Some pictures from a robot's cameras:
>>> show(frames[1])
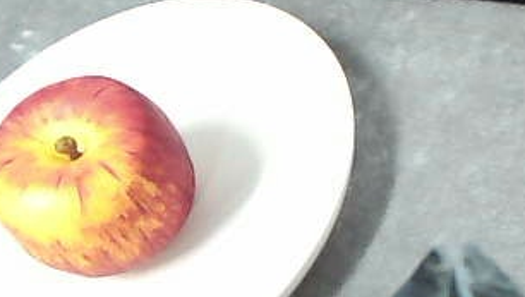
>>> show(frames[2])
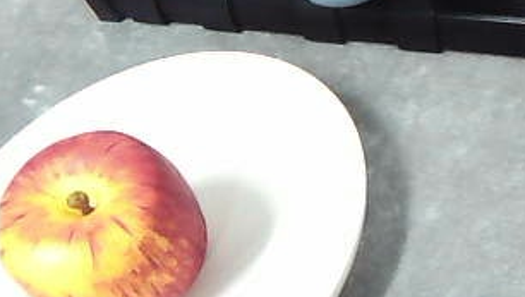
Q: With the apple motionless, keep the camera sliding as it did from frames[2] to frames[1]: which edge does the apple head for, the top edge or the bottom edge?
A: The top edge
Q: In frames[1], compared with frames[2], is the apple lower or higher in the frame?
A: Higher
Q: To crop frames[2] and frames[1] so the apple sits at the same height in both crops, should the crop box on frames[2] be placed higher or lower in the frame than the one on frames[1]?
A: Lower
